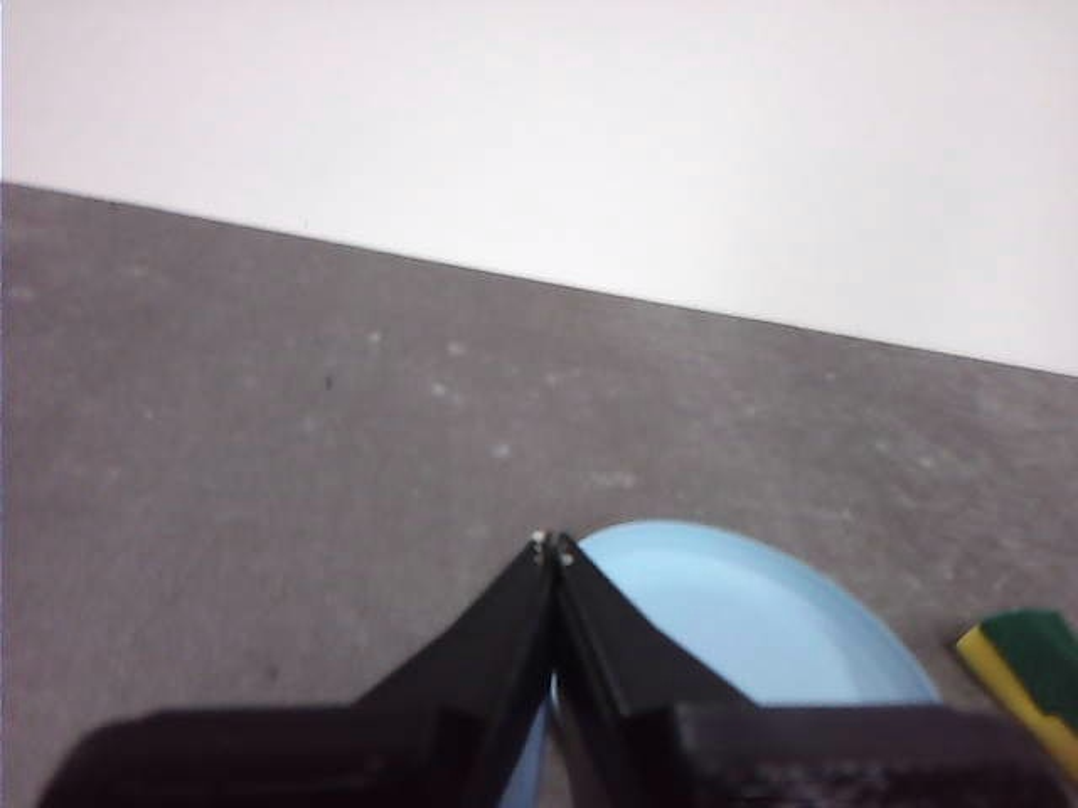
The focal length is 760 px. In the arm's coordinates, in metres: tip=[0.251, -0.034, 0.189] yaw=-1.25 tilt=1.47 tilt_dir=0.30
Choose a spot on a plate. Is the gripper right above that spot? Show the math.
Plate: at (741, 615)
Where the gripper would land: below the picture
Gap right in the picture ≈ 0.154 m
Gap up in the picture ≈ 0.223 m
Picture right, in the arm's axes = (cos(yaw), sin(yaw)) = (cos(-1.25), sin(-1.25)) = (0.315, -0.949)
Picture up, in the arm's axes = (-sin(yaw), cos(yaw)) = (0.949, 0.315)
Move = gap right × picture right + gap up × picture up = 0.154 × (0.315, -0.949) + 0.223 × (0.949, 0.315) = (0.260, -0.076) m
Target = tip + move = (0.251, -0.034) + (0.260, -0.076) = (0.511, -0.110) m
Distance to move = √(0.260² + (-0.076)²) = 0.271 m
Lined up (within 0.02 m)? 0.271 ≥ 0.02, so no
